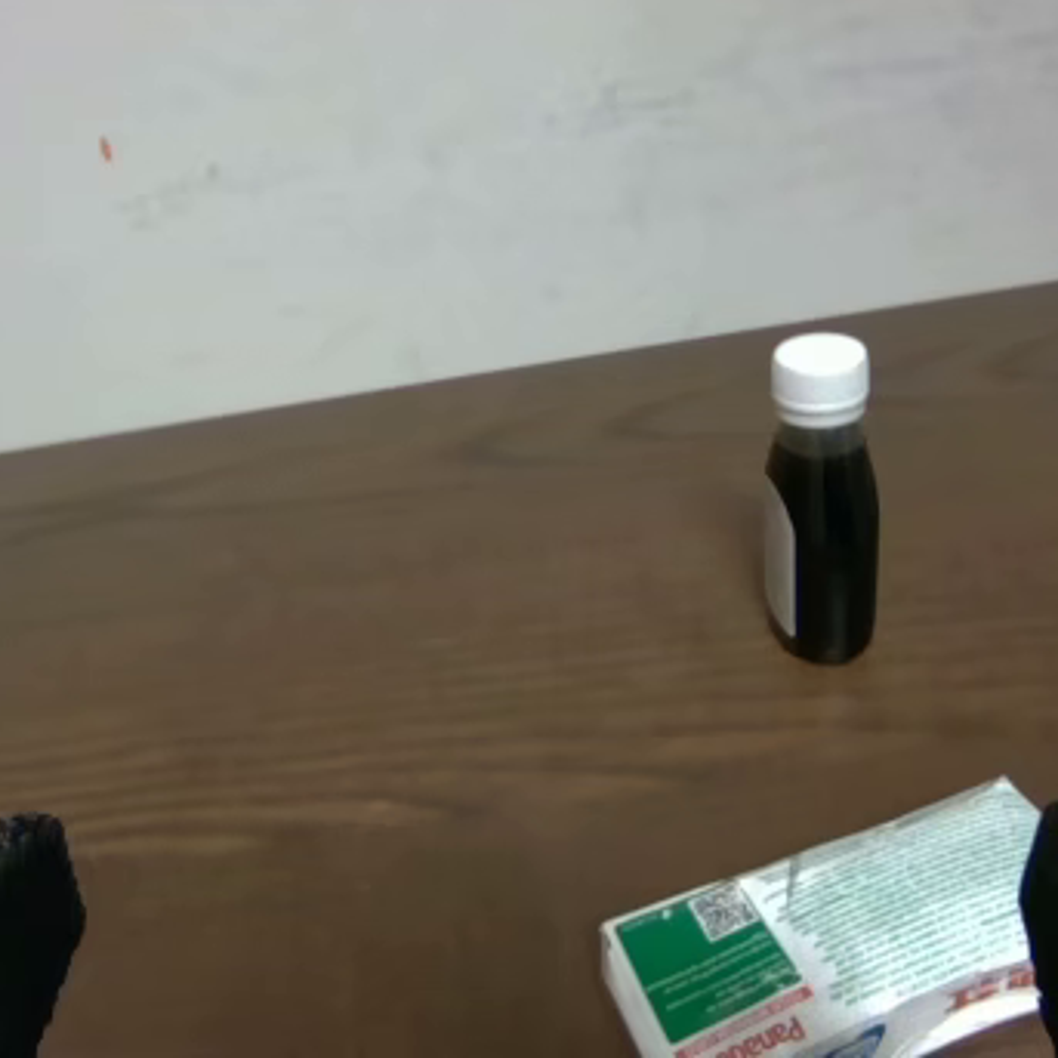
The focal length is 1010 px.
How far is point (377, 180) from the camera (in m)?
0.554
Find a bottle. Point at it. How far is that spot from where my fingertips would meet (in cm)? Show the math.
Where the fingertips would meet: pixel (514, 860), depth ≈ 9.5 cm
Bottle: pixel (822, 513), depth ≈ 32.9 cm
Forward = object depth - fingertip depth = 32.9 - 9.5 = 23.4 cm
Right of the fingertips ≈ 9.9 cm
Down from the fingertips ≈ -3.1 cm
Straight-line distance = √(forward² + right² + down²) = √(23.4² + 9.9² + (-3.1)²) = 25.6 cm
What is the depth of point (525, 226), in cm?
57.1
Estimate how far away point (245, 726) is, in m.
0.378
